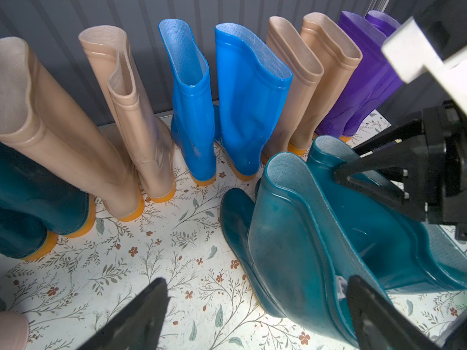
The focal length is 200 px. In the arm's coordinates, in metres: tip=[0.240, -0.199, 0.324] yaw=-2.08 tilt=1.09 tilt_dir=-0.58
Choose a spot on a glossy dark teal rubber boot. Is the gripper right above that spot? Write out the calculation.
Glossy dark teal rubber boot: at (294, 250)
Spot straight below the gripper: (235, 311)
Gap right in the picture ≈ 0.046 m
Gap up in the picture ≈ 0.037 m
Picture right, in the arm's axes = (cos(yaw), sin(yaw)) = (cos(-2.08), sin(-2.08)) = (-0.487, -0.873)
Picture up, in the arm's axes = (-sin(yaw), cos(yaw)) = (0.873, -0.487)
Move = gap right × picture right + gap up × picture up = 0.046 × (-0.487, -0.873) + 0.037 × (0.873, -0.487) = (0.010, -0.058) m
Goal = tip + move = (0.240, -0.199) + (0.010, -0.058) = (0.250, -0.257) m
Distance to move = √(0.010² + (-0.058)²) = 0.059 m
Lined up (within 0.02 m)? 0.059 ≥ 0.02, so no
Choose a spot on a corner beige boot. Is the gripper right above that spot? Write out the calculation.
Corner beige boot: at (146, 134)
Spot straight below the gripper: (235, 311)
Gap right in the picture ≈ -0.138 m
Gap up in the picture ≈ 0.183 m
Picture right, in the arm's axes = (cos(yaw), sin(yaw)) = (cos(-2.08), sin(-2.08)) = (-0.487, -0.873)
Picture up, in the arm's axes = (-sin(yaw), cos(yaw)) = (0.873, -0.487)
Move = gap right × picture right + gap up × picture up = -0.138 × (-0.487, -0.873) + 0.183 × (0.873, -0.487) = (0.227, 0.031) m
Goal = tip + move = (0.240, -0.199) + (0.227, 0.031) = (0.467, -0.168) m
Distance to move = √(0.227² + 0.031²) = 0.229 m
Lined up (within 0.02 m)? 0.229 ≥ 0.02, so no
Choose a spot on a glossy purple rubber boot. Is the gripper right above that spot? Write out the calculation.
Glossy purple rubber boot: at (373, 75)
Spot straight below the gripper: (235, 311)
Gap right in the picture ≈ 0.244 m
Gap up in the picture ≈ 0.355 m
Picture right, in the arm's axes = (cos(yaw), sin(yaw)) = (cos(-2.08), sin(-2.08)) = (-0.487, -0.873)
Picture up, in the arm's axes = (-sin(yaw), cos(yaw)) = (0.873, -0.487)
Move = gap right × picture right + gap up × picture up = 0.244 × (-0.487, -0.873) + 0.355 × (0.873, -0.487) = (0.191, -0.386) m
Goal = tip + move = (0.240, -0.199) + (0.191, -0.386) = (0.431, -0.585) m
Distance to move = √(0.191² + (-0.386)²) = 0.431 m
Lined up (within 0.02 m)? 0.431 ≥ 0.02, so no
